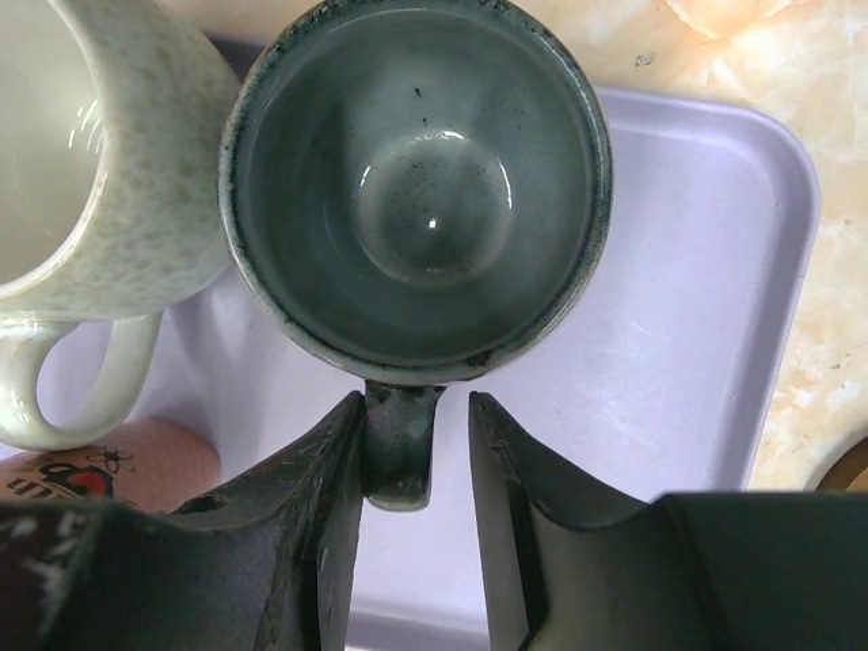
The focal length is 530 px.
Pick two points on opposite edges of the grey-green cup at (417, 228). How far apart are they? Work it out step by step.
True size ≈ 7.7 cm
Edges: (268, 314), (604, 122)
Size in pixels = √((604 - 268)² + (314 - 122)²) = 387 px
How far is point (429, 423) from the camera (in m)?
0.126
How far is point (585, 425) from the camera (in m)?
0.201
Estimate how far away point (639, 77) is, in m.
0.182
